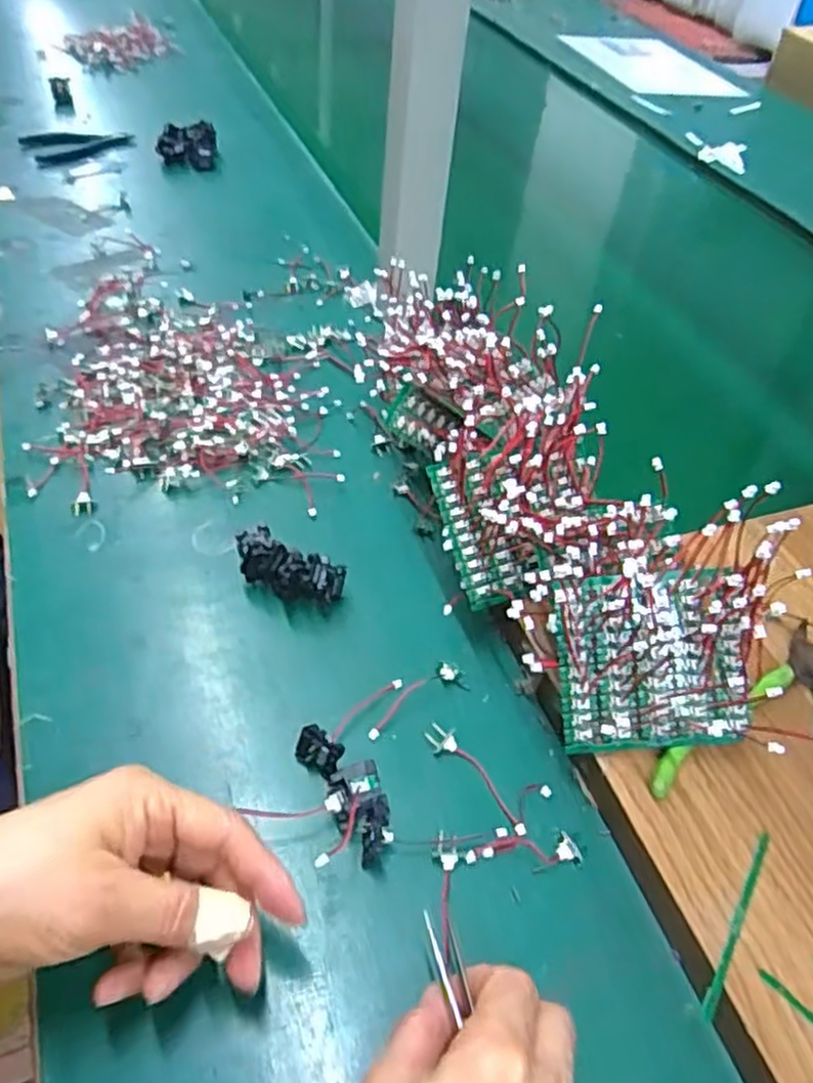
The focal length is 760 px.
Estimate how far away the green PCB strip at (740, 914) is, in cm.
31.9
